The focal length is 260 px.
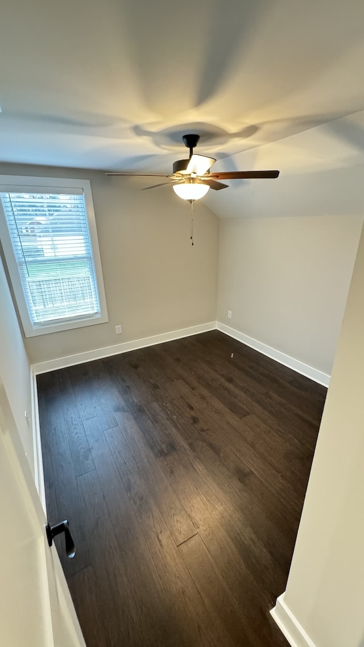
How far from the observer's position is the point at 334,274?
102 inches

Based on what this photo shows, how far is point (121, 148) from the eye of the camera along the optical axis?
2.02 metres

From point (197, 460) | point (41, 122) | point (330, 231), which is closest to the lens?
point (41, 122)

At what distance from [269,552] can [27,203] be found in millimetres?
3433

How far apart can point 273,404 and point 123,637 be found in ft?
6.42

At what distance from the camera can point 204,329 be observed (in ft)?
14.1

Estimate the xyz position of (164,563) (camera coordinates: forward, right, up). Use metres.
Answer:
(1.41, -0.09, -1.28)

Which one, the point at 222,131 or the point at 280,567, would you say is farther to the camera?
the point at 222,131

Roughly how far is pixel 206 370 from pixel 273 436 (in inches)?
45.3

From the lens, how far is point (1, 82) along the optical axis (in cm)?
108

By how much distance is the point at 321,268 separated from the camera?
2.69 metres

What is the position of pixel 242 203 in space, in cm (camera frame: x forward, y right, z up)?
(317, 72, 144)

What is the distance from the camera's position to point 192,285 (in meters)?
3.97

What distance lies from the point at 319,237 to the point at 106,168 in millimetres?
2318

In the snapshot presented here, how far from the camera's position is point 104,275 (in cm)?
325

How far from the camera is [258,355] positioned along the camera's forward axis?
140 inches

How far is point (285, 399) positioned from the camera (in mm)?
2684

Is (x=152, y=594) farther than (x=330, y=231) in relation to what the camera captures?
No

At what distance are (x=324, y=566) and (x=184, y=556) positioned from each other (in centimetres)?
80

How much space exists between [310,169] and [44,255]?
269cm

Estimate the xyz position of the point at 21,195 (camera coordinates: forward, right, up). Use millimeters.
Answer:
(2625, -1598, 1276)

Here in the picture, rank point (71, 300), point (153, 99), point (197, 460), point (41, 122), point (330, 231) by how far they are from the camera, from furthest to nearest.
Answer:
point (71, 300), point (330, 231), point (197, 460), point (41, 122), point (153, 99)

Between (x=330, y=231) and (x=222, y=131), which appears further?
(x=330, y=231)
